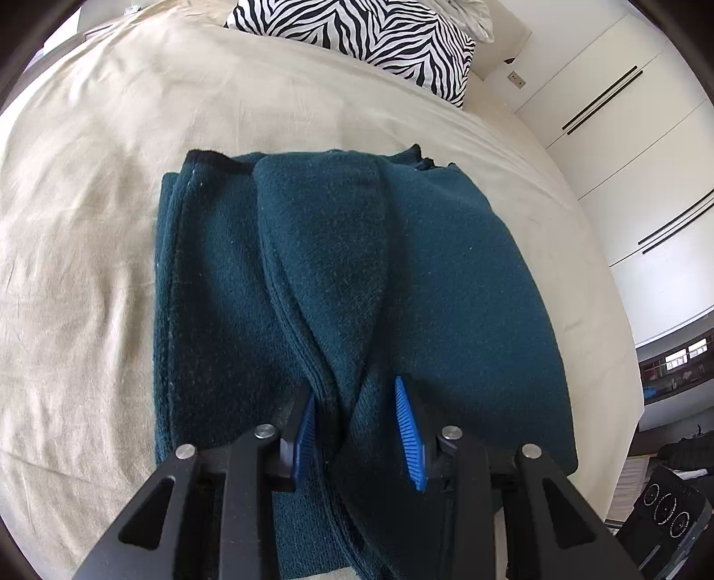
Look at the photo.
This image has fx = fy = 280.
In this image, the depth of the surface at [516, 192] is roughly 37.7 centimeters.
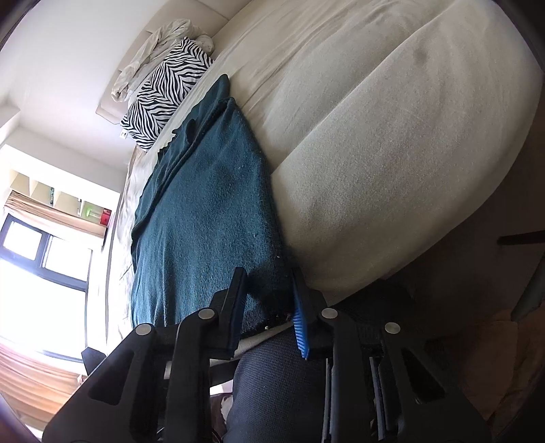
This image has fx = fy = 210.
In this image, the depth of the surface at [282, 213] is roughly 15.3 centimeters.
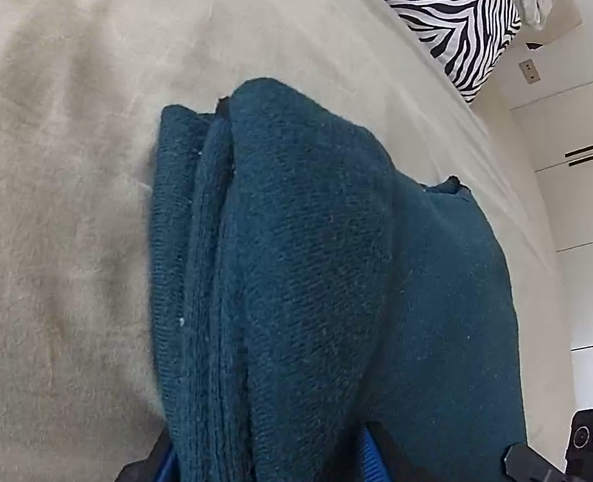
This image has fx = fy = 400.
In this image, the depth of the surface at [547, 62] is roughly 170.1 centimeters.
